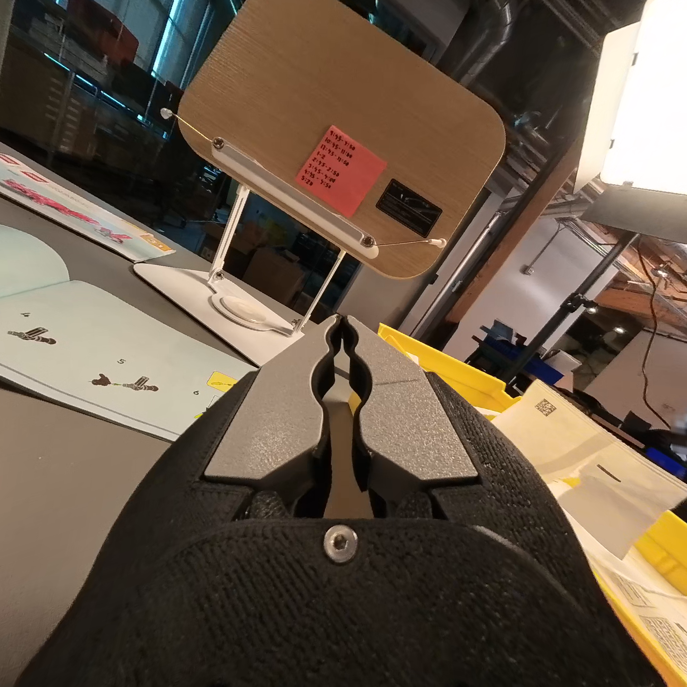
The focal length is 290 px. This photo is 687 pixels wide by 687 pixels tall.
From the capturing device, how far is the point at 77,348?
0.615ft

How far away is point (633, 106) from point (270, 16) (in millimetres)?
590

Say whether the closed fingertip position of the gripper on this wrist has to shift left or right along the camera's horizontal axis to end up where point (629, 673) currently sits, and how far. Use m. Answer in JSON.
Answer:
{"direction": "right", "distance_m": 0.040}

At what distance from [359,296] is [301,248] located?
1.044 metres

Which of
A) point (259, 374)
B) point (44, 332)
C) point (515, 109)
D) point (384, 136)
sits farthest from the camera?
point (515, 109)

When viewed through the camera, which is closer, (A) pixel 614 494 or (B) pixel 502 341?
(A) pixel 614 494

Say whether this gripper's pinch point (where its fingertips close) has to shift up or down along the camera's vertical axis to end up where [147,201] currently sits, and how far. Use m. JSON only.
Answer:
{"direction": "up", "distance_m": 1.658}

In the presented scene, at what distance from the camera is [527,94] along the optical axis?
8.929 ft

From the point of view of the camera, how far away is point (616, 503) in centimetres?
19.4

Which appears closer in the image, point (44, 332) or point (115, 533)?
point (115, 533)

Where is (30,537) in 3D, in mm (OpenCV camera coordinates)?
(-116, 72, 107)

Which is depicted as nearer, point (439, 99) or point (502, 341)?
point (439, 99)

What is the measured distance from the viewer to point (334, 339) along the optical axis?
12.3 cm

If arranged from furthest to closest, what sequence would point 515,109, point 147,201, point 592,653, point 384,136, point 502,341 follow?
1. point 147,201
2. point 515,109
3. point 502,341
4. point 384,136
5. point 592,653

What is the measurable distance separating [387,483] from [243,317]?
0.328 m

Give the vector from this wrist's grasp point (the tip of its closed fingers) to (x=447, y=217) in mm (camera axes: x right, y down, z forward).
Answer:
(122, -134, 185)

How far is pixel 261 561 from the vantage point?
4.8 centimetres

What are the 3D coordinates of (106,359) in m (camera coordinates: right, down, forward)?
(-0.161, 0.011, 0.196)

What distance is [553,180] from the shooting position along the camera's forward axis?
8.041ft

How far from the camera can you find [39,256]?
0.730 ft

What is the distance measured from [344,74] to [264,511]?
1.445ft

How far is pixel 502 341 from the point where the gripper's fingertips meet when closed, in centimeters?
236.6

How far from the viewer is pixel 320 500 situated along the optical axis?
0.196m

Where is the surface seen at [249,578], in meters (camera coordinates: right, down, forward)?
(-0.015, 0.038, 0.046)

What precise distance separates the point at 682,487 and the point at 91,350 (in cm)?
40.6

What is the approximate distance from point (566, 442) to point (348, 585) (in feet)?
0.845

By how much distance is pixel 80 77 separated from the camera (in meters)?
2.559
